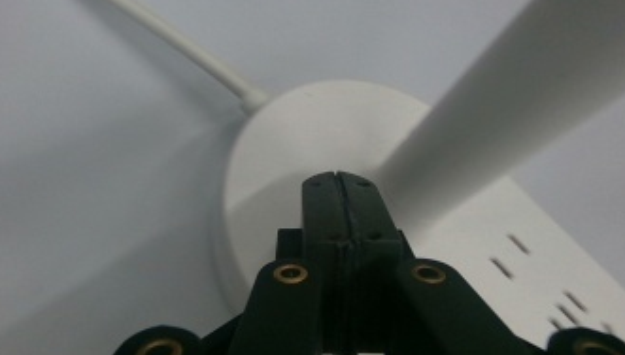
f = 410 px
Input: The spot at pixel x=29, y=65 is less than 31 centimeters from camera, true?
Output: Yes.
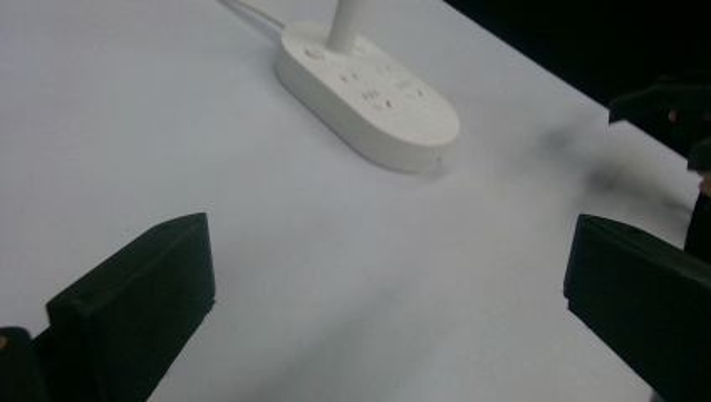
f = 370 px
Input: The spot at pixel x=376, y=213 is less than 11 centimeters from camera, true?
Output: No.
